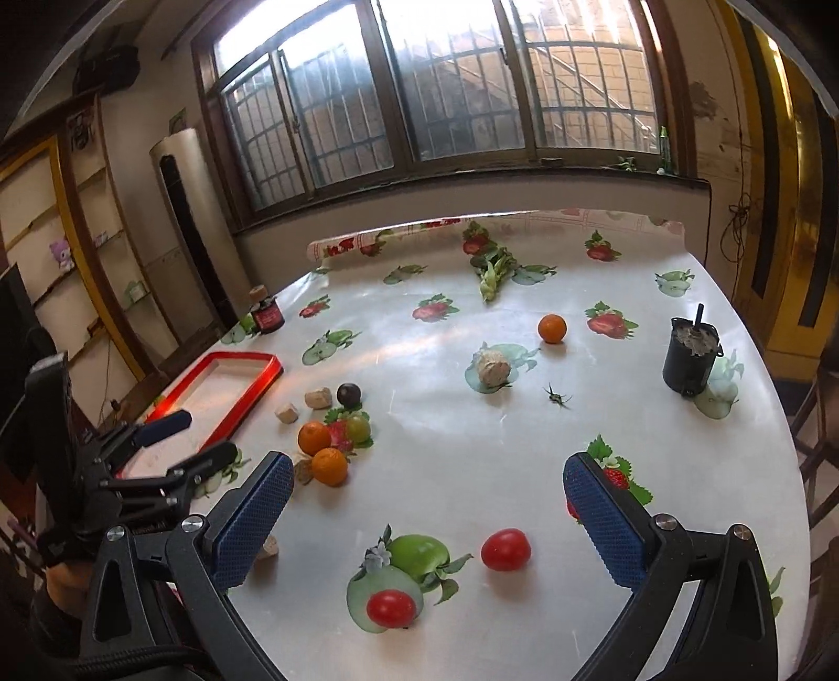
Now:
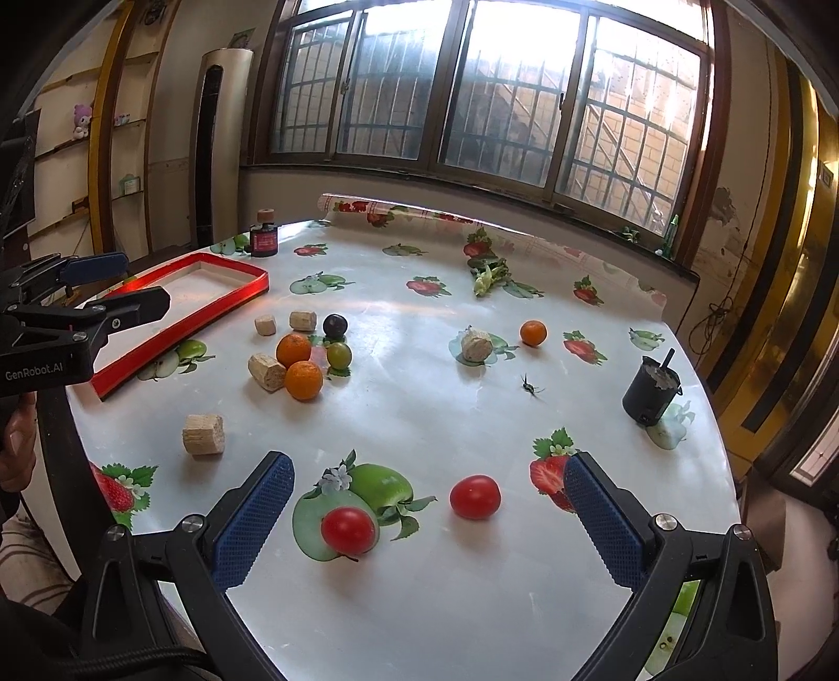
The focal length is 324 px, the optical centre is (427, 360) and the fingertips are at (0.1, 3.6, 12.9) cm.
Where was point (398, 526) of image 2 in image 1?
[439, 590]
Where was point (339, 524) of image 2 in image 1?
[380, 608]
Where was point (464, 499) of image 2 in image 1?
[495, 555]
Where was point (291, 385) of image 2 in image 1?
[318, 475]
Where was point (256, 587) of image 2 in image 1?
[323, 662]
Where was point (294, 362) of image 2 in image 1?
[316, 452]
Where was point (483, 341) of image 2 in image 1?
[497, 366]
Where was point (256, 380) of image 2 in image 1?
[290, 474]
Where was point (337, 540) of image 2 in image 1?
[381, 620]
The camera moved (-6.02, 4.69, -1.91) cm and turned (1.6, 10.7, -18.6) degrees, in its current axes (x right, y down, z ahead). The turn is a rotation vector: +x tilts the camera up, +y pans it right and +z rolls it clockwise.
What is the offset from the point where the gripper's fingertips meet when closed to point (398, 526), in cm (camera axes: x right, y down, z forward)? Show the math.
Same point in image 1: (439, 590)
Lens distortion: too large to triangulate
Estimated depth ≈ 19.7 cm
Right of the camera ≈ -2.0 cm
Down from the camera ≈ 11.2 cm
Offset = (right, down, depth) - fingertips = (-2.0, 11.2, 19.7) - (0.1, 3.6, 12.9) = (-2.1, 7.6, 6.8) cm
Between the fingers? no
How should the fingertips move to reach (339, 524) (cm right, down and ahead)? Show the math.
Same point in image 1: (380, 608)
Lens distortion: too large to triangulate
Estimated depth ≈ 16.3 cm
Right of the camera ≈ -5.0 cm
Down from the camera ≈ 9.4 cm
Offset = (right, down, depth) - fingertips = (-5.0, 9.4, 16.3) - (0.1, 3.6, 12.9) = (-5.1, 5.8, 3.4) cm
Between the fingers? no
